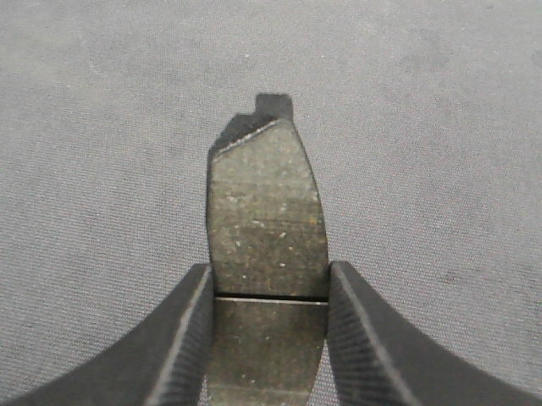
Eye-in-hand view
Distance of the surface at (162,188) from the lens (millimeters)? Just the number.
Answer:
327
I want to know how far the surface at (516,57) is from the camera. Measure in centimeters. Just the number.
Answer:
39.9
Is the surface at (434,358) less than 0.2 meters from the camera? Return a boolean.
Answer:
true
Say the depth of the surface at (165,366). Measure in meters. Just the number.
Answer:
0.071
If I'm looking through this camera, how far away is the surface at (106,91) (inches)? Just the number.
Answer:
15.0
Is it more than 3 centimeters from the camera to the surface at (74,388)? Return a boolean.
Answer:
true
